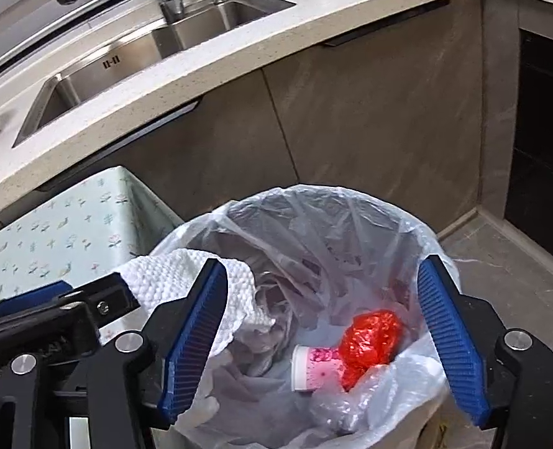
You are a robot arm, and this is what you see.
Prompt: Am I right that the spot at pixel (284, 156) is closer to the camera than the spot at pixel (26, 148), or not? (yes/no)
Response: no

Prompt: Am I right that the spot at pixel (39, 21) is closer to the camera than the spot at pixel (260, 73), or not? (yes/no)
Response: no

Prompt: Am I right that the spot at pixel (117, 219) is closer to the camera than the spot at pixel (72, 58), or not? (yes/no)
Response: yes

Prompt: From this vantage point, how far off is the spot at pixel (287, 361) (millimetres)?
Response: 497 mm

